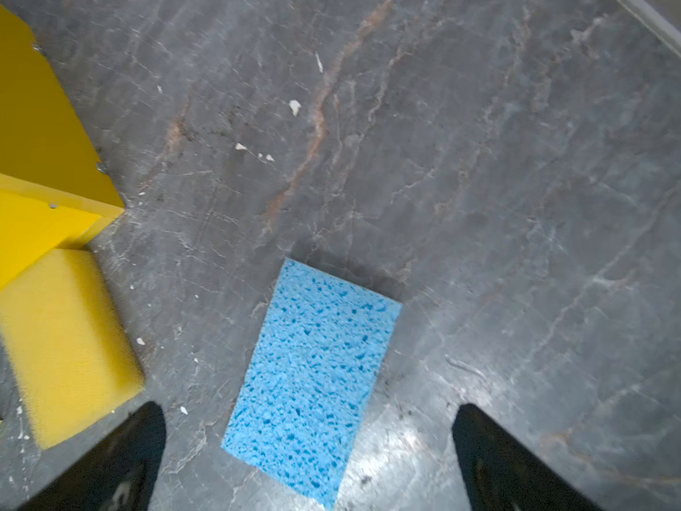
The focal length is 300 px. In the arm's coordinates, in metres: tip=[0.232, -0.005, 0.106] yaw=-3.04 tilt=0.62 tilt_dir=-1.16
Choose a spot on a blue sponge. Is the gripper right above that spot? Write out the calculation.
Blue sponge: pixel (327, 329)
Where the gripper would land: (339, 352)
Offset right in the image ≈ -0.007 m
Offset up in the image ≈ 0.013 m
Image right, in the arm's axes = (cos(yaw), sin(yaw)) = (cos(-3.04), sin(-3.04)) = (-0.995, -0.101)
Image up, in the arm's axes = (-sin(yaw), cos(yaw)) = (0.101, -0.995)
Move = offset right × image right + offset up × image up = -0.007 × (-0.995, -0.101) + 0.013 × (0.101, -0.995) = (0.008, -0.012) m
New position = tip + move = (0.232, -0.005) + (0.008, -0.012) = (0.240, -0.017) m
Distance to move = √(0.008² + (-0.012)²) = 0.014 m
Lined up (within 0.02 m)? 0.014 < 0.02, so yes
